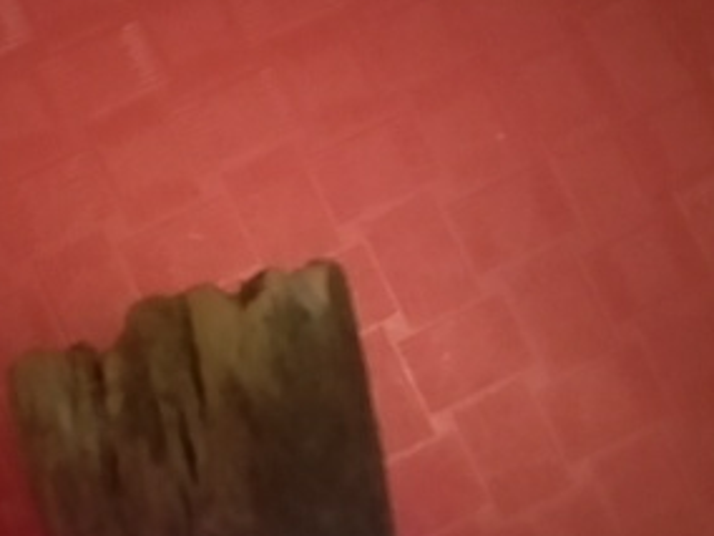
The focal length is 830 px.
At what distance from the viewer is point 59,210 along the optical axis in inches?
2.48

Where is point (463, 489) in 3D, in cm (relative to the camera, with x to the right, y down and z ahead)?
(0.9, 1.7, 6.5)

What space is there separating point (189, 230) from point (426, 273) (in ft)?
0.061

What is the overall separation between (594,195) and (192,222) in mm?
32

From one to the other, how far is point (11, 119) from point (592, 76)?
0.152 ft

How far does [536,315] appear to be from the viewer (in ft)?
0.223

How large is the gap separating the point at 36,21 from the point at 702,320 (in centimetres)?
5.8

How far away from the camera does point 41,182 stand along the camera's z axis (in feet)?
0.207

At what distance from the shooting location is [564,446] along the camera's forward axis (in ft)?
0.219

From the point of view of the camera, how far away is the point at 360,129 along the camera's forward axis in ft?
0.224

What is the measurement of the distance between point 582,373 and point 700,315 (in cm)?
1.1

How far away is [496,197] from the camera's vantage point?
6.9cm

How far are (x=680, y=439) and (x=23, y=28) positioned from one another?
0.061m

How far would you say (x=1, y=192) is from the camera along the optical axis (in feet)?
0.205

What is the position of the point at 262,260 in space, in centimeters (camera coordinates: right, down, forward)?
(-0.7, -0.1, 6.5)

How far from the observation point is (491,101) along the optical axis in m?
0.071

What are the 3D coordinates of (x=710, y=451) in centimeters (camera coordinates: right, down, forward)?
(2.8, 1.5, 6.9)

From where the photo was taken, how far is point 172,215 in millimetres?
64
